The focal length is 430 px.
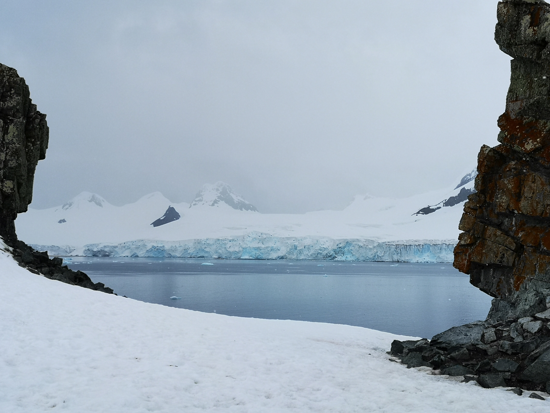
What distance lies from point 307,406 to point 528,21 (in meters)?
12.5

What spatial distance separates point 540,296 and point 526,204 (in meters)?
2.64

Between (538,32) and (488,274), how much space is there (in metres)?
7.63

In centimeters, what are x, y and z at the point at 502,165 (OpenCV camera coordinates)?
(742, -132, 1407)

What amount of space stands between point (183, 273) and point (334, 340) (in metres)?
67.5

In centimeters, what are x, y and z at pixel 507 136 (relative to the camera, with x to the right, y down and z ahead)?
(723, -219, 1338)

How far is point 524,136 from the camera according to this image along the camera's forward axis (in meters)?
12.9

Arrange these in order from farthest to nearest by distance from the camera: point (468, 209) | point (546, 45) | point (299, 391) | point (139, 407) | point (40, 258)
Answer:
point (40, 258) > point (468, 209) > point (546, 45) > point (299, 391) > point (139, 407)

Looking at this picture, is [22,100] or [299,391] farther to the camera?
[22,100]

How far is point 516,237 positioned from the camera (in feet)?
43.9

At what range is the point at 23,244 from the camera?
20.0 metres

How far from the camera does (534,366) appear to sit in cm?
908

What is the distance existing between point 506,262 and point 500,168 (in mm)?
3060

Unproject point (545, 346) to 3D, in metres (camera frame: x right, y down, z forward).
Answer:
(6.03, 3.11, 9.61)

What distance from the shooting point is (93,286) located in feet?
61.1

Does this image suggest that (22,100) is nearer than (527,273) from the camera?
No

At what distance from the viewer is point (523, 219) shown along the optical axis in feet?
43.1

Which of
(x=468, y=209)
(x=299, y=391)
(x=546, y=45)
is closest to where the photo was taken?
(x=299, y=391)

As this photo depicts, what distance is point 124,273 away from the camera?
79.4m

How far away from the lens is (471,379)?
9.83 meters

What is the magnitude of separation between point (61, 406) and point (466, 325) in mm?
12675

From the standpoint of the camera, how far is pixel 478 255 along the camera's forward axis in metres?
14.5
